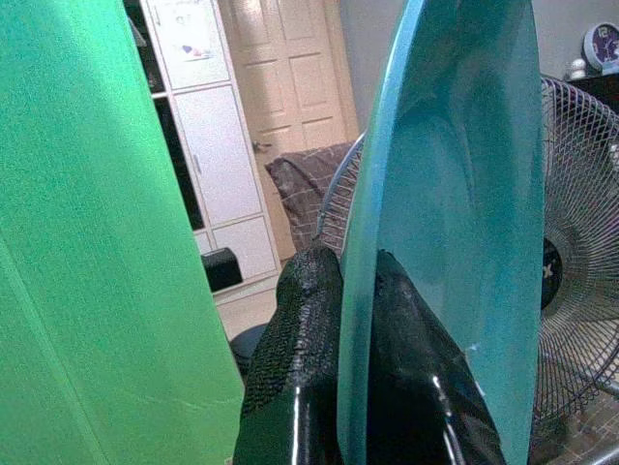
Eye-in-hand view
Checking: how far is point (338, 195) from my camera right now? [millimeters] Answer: 478 millimeters.
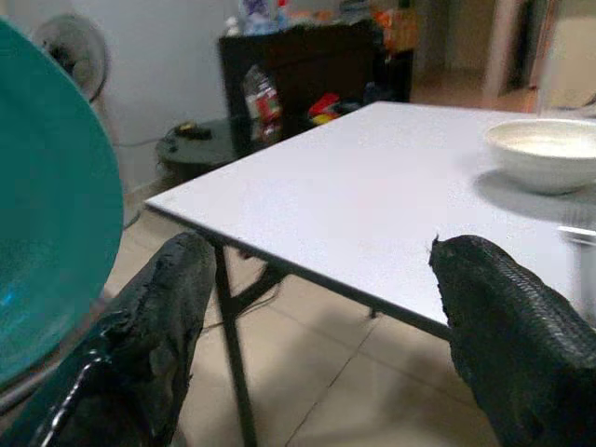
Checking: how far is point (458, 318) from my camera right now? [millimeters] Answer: 88 millimeters.
